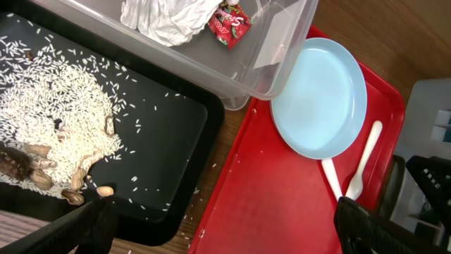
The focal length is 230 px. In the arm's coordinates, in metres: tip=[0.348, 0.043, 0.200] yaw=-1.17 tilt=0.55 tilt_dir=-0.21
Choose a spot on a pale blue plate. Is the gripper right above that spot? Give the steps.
Pale blue plate: at (318, 108)
Going straight down, the gripper lands at: (171, 151)
Gap right in the picture ≈ 0.232 m
Gap up in the picture ≈ 0.063 m
Picture right, in the arm's axes = (cos(yaw), sin(yaw)) = (cos(-1.17), sin(-1.17)) = (0.390, -0.921)
Picture up, in the arm's axes = (-sin(yaw), cos(yaw)) = (0.921, 0.390)
Move = gap right * picture right + gap up * picture up = 0.232 * (0.390, -0.921) + 0.063 * (0.921, 0.390) = (0.149, -0.189) m
Target = tip + move = (0.348, 0.043) + (0.149, -0.189) = (0.497, -0.146) m
Distance to move = sqrt(0.149^2 + (-0.189)^2) = 0.241 m
Lined up (within 0.02 m)? 0.241 >= 0.02, so no
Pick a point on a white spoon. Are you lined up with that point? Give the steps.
White spoon: at (356, 184)
Going straight down, the gripper lands at: (171, 151)
Gap right in the picture ≈ 0.314 m
Gap up in the picture ≈ -0.067 m
Picture right, in the arm's axes = (cos(yaw), sin(yaw)) = (cos(-1.17), sin(-1.17)) = (0.390, -0.921)
Picture up, in the arm's axes = (-sin(yaw), cos(yaw)) = (0.921, 0.390)
Move = gap right * picture right + gap up * picture up = 0.314 * (0.390, -0.921) + (-0.067) * (0.921, 0.390) = (0.061, -0.315) m
Target = tip + move = (0.348, 0.043) + (0.061, -0.315) = (0.409, -0.272) m
Distance to move = sqrt(0.061^2 + (-0.315)^2) = 0.321 m
Lined up (within 0.02 m)? 0.321 >= 0.02, so no
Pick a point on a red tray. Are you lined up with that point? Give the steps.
Red tray: at (268, 216)
Going straight down, the gripper lands at: (171, 151)
Gap right in the picture ≈ 0.145 m
Gap up in the picture ≈ -0.103 m
Picture right, in the arm's axes = (cos(yaw), sin(yaw)) = (cos(-1.17), sin(-1.17)) = (0.390, -0.921)
Picture up, in the arm's axes = (-sin(yaw), cos(yaw)) = (0.921, 0.390)
Move = gap right * picture right + gap up * picture up = 0.145 * (0.390, -0.921) + (-0.103) * (0.921, 0.390) = (-0.038, -0.174) m
Target = tip + move = (0.348, 0.043) + (-0.038, -0.174) = (0.310, -0.131) m
Distance to move = sqrt((-0.038)^2 + (-0.174)^2) = 0.178 m
Lined up (within 0.02 m)? 0.178 >= 0.02, so no
